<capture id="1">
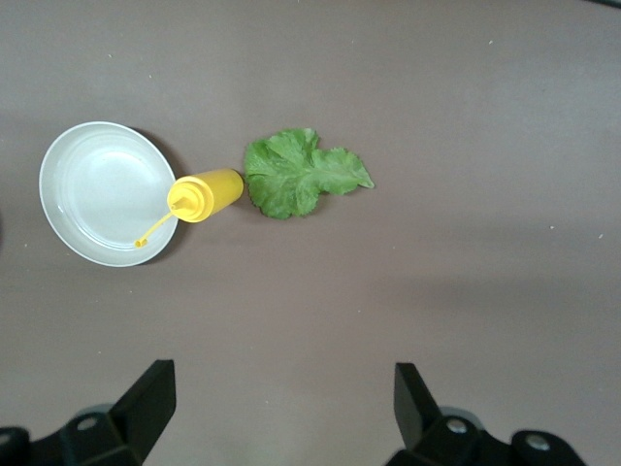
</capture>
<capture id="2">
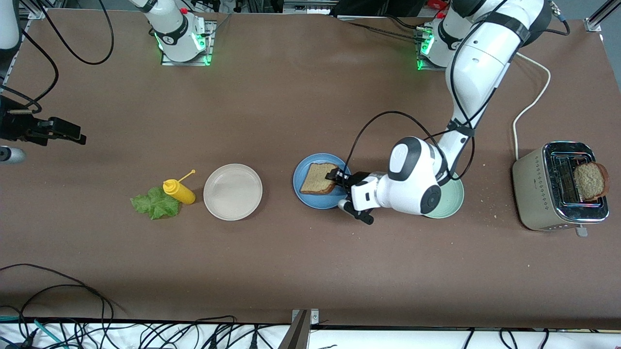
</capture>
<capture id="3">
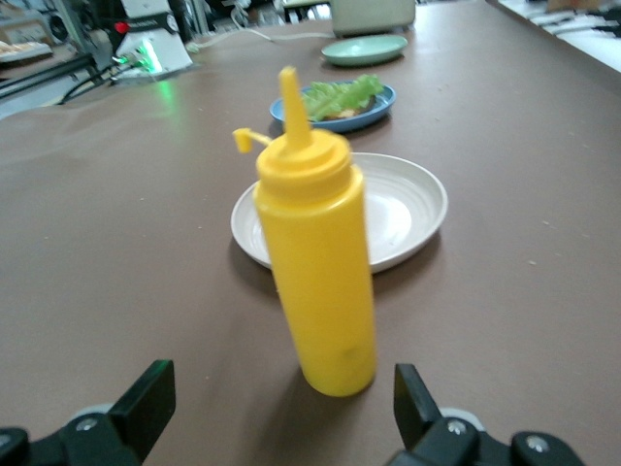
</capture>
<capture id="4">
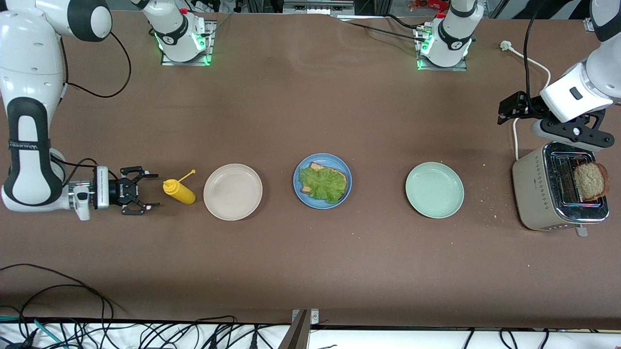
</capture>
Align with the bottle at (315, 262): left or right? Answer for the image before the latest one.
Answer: right
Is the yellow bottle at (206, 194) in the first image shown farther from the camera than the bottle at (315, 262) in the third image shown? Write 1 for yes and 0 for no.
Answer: 1
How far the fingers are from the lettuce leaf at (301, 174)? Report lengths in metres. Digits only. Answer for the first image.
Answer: 0.358
